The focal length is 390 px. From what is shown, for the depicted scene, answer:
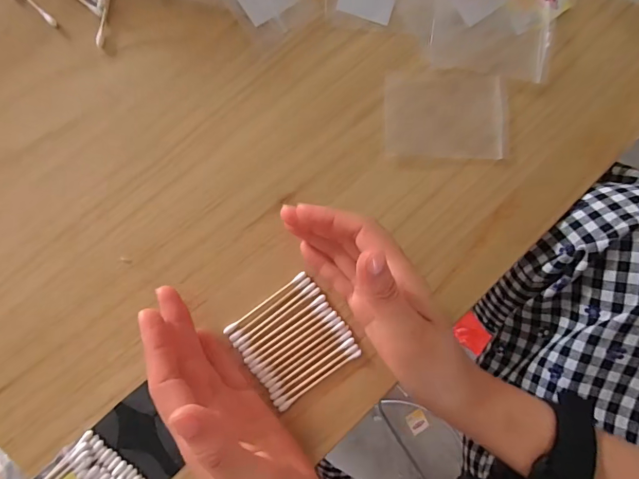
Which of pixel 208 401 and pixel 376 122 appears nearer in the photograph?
pixel 208 401

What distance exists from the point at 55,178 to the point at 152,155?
0.064 meters

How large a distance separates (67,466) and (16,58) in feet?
0.895

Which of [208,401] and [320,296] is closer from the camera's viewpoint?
[208,401]

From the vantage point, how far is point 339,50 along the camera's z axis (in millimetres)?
296

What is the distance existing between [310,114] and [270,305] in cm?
14.4

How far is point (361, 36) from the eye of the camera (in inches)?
11.76

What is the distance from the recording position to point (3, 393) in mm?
249

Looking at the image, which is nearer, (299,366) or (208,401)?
(208,401)

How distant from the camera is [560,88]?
31.2 centimetres

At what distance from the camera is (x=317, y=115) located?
11.48 inches

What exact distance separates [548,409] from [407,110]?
22.0cm

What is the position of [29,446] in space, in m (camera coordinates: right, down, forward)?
(-0.187, 0.133, 0.250)

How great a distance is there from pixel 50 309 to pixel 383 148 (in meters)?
0.254

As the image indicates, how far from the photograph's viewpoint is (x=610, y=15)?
0.324 metres

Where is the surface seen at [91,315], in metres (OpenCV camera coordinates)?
(-0.151, 0.050, 0.257)

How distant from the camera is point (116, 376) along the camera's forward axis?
0.849 feet

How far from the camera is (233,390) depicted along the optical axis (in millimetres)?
248

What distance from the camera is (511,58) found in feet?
1.017

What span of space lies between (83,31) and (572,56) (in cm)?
37.4

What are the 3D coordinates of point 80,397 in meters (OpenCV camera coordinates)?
(-0.158, 0.104, 0.255)
